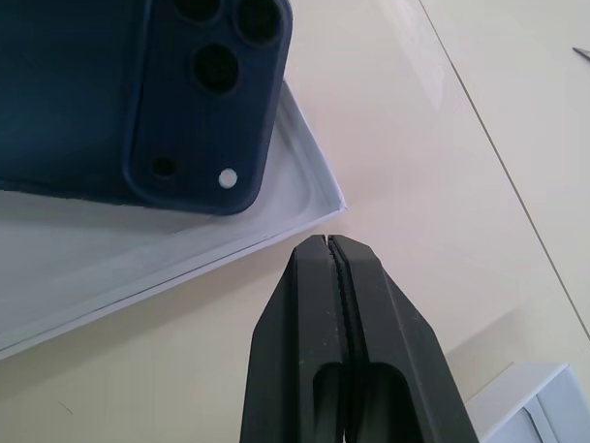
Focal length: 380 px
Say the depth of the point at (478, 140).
25.0 centimetres

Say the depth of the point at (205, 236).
14.0 centimetres

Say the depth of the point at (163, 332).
13.4 centimetres

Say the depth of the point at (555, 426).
20.1 centimetres

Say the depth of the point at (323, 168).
16.2 centimetres

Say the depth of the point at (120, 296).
12.7 centimetres

